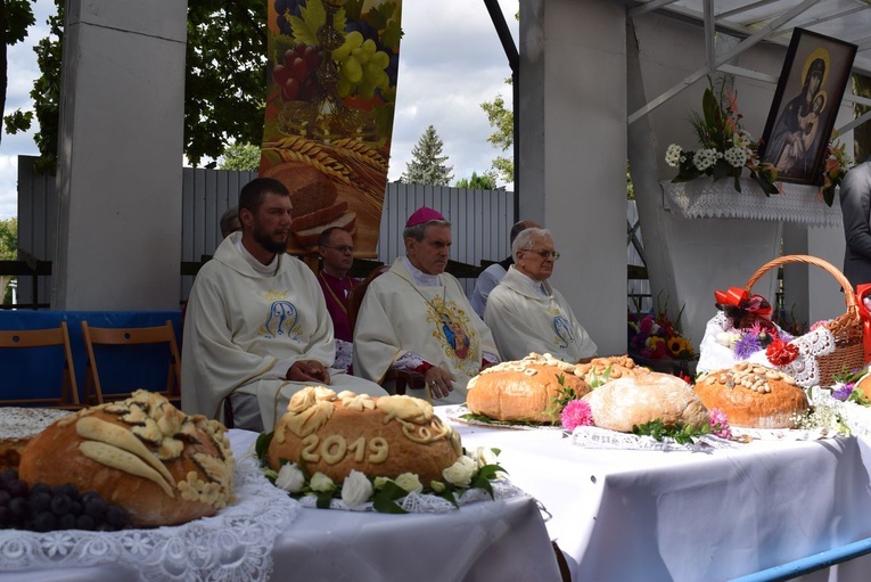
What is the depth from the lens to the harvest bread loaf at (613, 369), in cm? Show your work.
Opposite edges: (574, 371), (651, 371)
Actual span across the view ≈ 31.9 cm
Span in pixels = 651 - 574 = 77 px
Focal length ≈ 910 px
Distance from the camera = focal length * actual span / span in pixels = 910 * 31.9 / 77 = 377.0 cm
